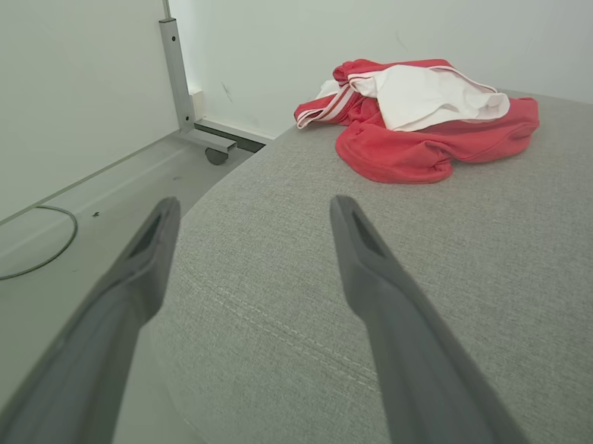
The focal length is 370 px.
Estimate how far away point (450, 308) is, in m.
0.231
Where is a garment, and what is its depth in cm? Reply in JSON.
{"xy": [427, 95], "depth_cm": 34.7}
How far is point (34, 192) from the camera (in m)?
0.753
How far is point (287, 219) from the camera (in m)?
0.312
